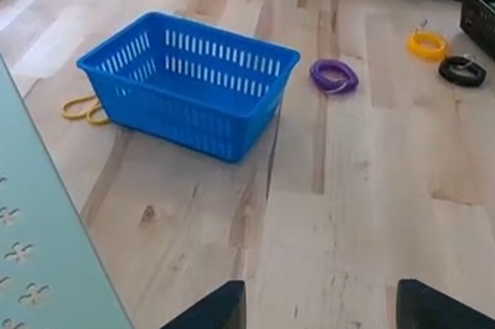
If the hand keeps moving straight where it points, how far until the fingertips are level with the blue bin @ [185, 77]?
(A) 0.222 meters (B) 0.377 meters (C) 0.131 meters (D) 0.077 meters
B
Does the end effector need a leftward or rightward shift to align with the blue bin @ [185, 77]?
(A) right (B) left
B
